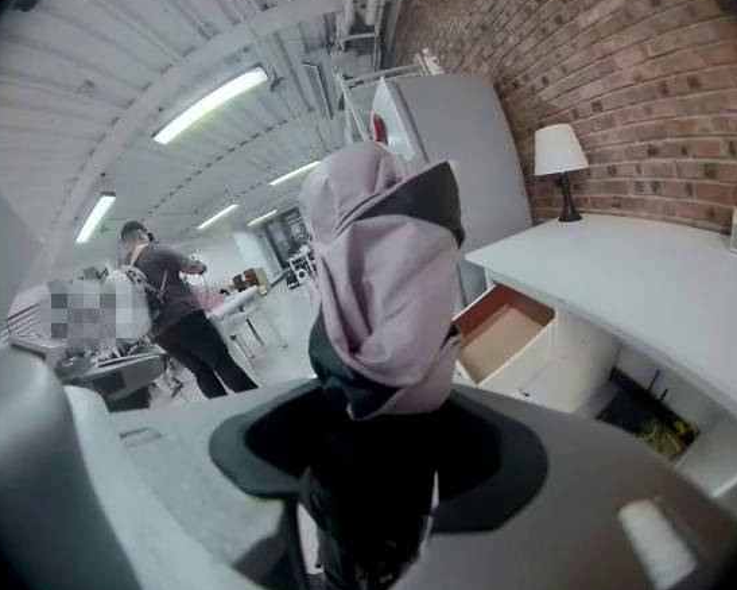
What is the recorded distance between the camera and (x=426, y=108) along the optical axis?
615 millimetres

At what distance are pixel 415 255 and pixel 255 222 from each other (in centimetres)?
466.7

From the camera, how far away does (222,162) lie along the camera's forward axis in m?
2.529

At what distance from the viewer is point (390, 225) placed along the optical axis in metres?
0.067

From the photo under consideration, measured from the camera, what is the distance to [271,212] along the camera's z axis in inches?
148.11

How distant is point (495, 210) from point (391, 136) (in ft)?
1.921

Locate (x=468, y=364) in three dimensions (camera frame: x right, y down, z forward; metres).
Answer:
(0.334, 0.238, 0.632)

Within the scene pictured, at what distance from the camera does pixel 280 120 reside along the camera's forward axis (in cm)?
225.5

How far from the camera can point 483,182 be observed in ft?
2.410

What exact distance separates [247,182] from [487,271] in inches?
181.19

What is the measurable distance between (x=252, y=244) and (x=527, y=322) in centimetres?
465.2

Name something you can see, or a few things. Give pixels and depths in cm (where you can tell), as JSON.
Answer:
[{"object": "umbrella", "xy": [381, 279]}, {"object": "drawer", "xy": [511, 334], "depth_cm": 58.9}]

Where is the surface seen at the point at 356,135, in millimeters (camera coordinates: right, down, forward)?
(-134, -1587, 1694)

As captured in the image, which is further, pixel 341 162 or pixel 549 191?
pixel 549 191

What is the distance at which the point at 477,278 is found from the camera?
2.888ft

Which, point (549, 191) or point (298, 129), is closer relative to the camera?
point (549, 191)

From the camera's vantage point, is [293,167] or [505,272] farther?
[293,167]

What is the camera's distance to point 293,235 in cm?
396.6
